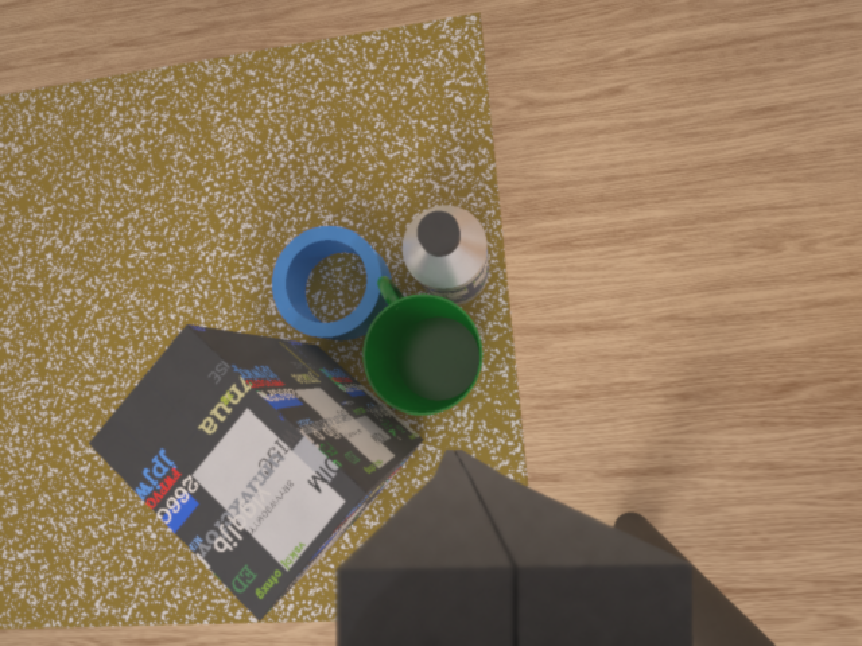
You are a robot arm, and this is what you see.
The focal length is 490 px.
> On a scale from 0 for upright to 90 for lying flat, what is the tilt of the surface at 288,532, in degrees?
90
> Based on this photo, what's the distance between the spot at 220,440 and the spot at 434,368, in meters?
0.227
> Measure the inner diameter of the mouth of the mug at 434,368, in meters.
0.087
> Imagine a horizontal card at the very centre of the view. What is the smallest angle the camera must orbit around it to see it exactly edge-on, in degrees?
80
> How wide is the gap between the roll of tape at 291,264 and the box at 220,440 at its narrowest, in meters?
0.009
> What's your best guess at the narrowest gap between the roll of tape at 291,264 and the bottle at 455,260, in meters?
0.029
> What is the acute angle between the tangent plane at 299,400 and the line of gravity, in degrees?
0
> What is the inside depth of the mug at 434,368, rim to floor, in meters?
0.100
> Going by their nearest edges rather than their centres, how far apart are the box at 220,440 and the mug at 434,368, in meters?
0.022
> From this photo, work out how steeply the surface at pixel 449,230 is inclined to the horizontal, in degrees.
0
